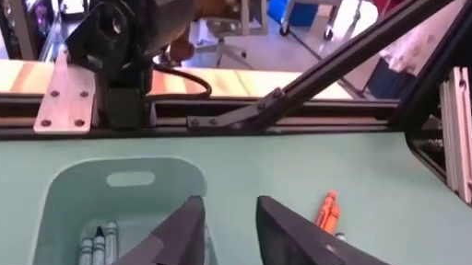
Query: Forward gap along the approach axis between gripper tips and the teal bin at pixel x=122, y=220?
[A] 16.3 cm
[B] 7.6 cm
[C] 11.1 cm
Result: [C] 11.1 cm
Query: how far left or right do the fingers have to go to be in line with the teal bin at pixel x=122, y=220
[A] 7.5 cm right
[B] 7.5 cm left
Result: [B] 7.5 cm left
Query: Up-down offset from the TCP line to the teal bin at pixel x=122, y=220, per the wrist camera?
[A] 7.2 cm down
[B] 7.2 cm up
Result: [A] 7.2 cm down
